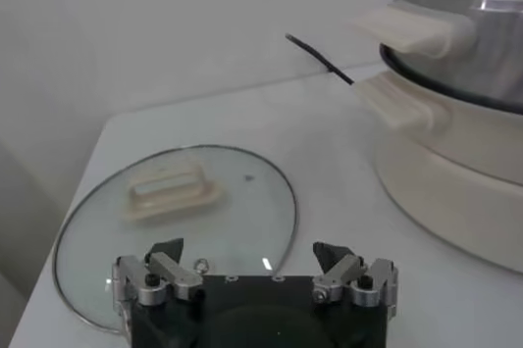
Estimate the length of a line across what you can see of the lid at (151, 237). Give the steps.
Actual size ~ 28.0 cm
Edges: (53, 274), (289, 186)
Apparent size = sqrt((289 - 53)**2 + (274 - 186)**2) = 252 px
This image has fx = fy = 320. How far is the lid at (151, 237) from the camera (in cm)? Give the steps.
Depth = focal length * actual size / apparent size = 320 * 28.0 / 252 = 35.6 cm
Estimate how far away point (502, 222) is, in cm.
25.0
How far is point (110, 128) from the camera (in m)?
0.593
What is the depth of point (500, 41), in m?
0.200
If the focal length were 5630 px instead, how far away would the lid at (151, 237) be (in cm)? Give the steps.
Depth = focal length * actual size / apparent size = 5630 * 28.0 / 252 = 625.6 cm
